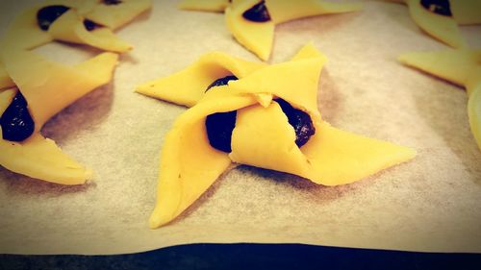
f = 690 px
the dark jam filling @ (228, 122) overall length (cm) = 3
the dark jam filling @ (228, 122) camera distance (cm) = 21
